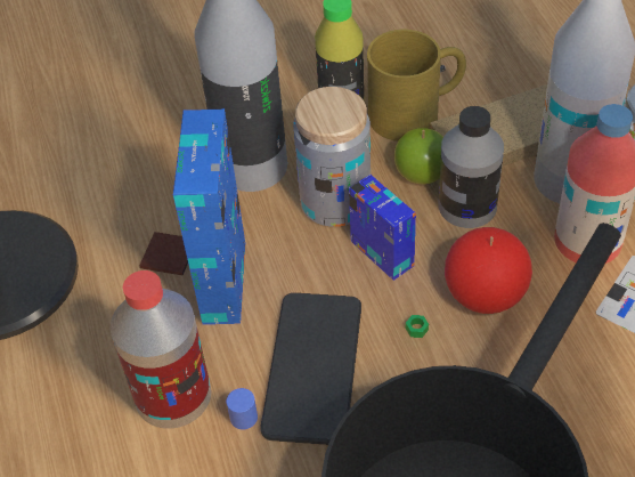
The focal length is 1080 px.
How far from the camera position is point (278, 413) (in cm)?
97.3

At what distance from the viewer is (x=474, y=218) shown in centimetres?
109.8

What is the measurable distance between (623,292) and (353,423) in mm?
339

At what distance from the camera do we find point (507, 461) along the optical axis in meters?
0.935

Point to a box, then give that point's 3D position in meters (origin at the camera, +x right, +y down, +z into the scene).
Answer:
(382, 226), at (0.062, -0.011, 1.026)

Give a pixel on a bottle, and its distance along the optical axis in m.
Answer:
(586,65), 0.979 m

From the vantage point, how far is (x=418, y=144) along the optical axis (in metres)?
1.114

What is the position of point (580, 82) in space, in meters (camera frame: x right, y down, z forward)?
(0.244, -0.145, 0.994)

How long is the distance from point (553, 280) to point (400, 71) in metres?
0.308

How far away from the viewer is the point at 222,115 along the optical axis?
3.151 ft

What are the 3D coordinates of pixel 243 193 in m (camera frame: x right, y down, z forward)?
(-0.078, -0.048, 1.155)

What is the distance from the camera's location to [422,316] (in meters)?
1.029

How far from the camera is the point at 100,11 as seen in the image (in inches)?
53.58

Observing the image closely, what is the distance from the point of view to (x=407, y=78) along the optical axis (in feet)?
3.677
